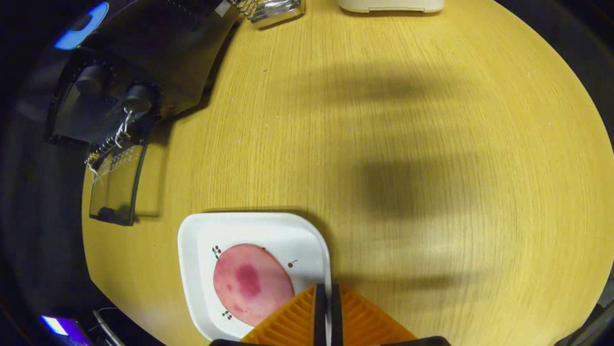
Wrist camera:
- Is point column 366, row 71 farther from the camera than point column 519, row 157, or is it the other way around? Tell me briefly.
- Looks like point column 366, row 71.
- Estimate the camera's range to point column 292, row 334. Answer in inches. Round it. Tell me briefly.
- Depth: 3 inches.
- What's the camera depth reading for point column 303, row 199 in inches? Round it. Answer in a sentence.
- It's 7 inches away.
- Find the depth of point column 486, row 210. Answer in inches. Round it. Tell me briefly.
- Roughly 5 inches from the viewpoint.
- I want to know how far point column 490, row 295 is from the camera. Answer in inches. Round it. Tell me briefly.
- Maybe 4 inches.
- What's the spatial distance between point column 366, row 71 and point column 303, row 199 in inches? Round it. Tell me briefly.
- 5 inches
